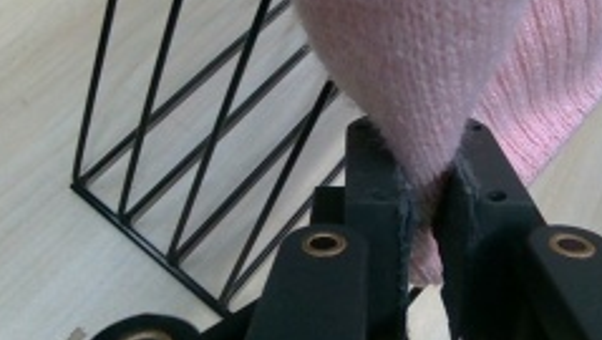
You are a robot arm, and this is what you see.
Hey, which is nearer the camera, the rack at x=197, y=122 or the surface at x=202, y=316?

the surface at x=202, y=316

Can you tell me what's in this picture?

A black gripper is pinching a piece of pink knitted fabric beside a black wire rack on a pale wood-look surface.

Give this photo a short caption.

Pink knit in a gripper's grasp

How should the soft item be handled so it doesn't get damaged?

Grip it gently and avoid snagging it.

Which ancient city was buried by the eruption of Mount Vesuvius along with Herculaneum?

Pompeii was buried by the eruption in AD 79.

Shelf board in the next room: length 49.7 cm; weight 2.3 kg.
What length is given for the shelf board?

49.7 cm

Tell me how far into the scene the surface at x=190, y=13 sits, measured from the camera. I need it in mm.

about 331 mm

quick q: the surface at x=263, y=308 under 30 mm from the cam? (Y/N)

N

